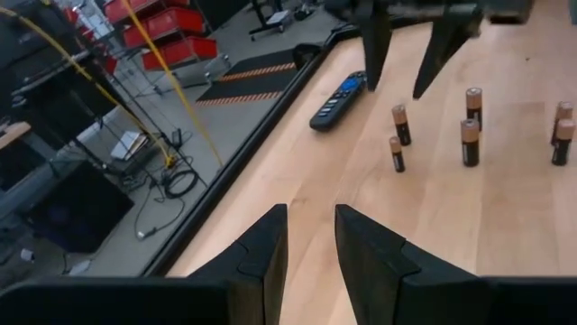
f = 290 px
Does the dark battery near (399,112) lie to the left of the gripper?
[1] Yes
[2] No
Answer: 2
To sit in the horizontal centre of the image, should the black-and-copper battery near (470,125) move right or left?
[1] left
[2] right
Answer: 1
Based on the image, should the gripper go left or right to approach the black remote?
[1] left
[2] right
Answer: 2
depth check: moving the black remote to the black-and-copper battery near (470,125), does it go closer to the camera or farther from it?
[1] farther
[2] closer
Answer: 2
